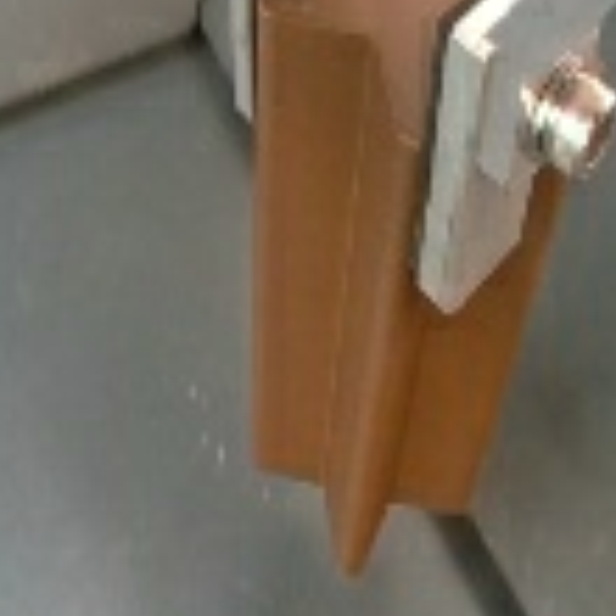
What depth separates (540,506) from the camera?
237 mm

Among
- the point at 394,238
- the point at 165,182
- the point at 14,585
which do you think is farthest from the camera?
the point at 165,182

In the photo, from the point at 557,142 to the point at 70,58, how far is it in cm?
25.3

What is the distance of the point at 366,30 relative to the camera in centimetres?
13.7

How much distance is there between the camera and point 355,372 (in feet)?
0.53

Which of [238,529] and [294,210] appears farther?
[238,529]

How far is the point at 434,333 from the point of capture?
0.534 feet

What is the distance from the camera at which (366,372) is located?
0.510 ft

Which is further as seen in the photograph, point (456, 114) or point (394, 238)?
point (394, 238)

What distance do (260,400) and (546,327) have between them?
9.7cm

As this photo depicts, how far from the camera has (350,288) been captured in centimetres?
15.9

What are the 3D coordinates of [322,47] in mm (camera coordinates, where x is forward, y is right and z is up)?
(138, 2, 30)

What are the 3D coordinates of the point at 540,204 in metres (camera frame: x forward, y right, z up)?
(0.147, 0.039, 0.013)

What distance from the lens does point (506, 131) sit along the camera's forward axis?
4.50 inches

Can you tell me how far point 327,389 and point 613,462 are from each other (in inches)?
3.68

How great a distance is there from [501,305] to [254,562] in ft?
0.39

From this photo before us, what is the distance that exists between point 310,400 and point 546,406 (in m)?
0.09

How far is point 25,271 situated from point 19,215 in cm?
2.0

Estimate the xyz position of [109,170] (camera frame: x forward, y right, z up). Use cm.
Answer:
(31.9, -7.2, 3.7)

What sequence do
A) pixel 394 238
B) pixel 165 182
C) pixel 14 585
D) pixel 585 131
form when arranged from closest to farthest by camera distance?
pixel 585 131, pixel 394 238, pixel 14 585, pixel 165 182

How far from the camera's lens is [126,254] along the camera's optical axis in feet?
0.99

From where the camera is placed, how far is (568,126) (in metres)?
0.11

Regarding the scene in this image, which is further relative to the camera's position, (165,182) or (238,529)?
(165,182)
